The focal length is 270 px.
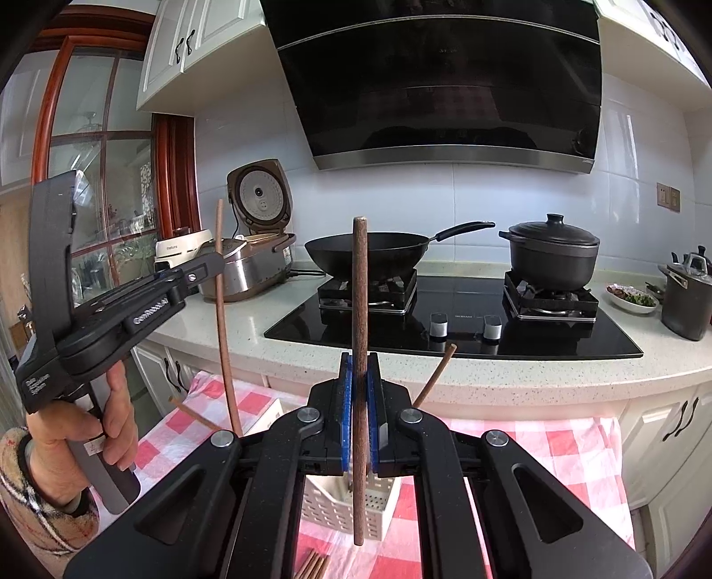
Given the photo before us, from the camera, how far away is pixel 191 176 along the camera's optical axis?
1.088 metres

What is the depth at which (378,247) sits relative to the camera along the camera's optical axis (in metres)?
0.791

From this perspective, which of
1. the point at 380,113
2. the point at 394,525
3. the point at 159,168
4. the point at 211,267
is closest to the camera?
the point at 211,267

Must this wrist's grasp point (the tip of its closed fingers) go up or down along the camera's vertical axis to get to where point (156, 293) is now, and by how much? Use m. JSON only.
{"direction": "up", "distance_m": 0.037}

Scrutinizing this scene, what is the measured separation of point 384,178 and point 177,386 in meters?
0.963

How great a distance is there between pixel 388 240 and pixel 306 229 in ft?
1.256

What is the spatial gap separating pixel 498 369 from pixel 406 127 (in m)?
0.658

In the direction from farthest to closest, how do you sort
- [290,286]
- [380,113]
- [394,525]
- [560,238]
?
1. [290,286]
2. [380,113]
3. [560,238]
4. [394,525]

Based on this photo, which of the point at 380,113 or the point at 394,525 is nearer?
the point at 394,525

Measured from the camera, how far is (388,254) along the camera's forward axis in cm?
55.2

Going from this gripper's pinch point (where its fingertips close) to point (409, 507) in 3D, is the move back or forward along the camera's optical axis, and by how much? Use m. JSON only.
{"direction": "forward", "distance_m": 0.140}

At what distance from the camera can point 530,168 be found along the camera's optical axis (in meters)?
0.698

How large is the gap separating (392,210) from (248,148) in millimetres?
675

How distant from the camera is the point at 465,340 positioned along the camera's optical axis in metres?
0.471

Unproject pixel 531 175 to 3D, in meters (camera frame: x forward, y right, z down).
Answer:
(0.705, 0.566, -0.389)

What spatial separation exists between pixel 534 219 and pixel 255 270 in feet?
2.989

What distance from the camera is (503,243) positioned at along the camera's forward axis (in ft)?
2.689

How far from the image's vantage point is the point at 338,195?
94.0 cm

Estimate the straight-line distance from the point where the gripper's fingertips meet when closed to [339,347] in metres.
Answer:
0.375

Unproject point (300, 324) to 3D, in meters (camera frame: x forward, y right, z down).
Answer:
(0.593, -0.126, 0.063)

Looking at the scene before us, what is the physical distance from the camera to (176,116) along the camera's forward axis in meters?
0.955

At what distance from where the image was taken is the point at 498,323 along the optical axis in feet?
1.451

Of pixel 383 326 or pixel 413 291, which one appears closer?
pixel 383 326

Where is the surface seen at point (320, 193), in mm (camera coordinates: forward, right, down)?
(959, -137, -375)

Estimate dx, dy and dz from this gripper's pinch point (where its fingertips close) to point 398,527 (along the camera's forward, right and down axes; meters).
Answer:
(0.113, 0.049, 0.245)

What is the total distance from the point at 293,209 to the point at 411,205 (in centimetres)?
45.1
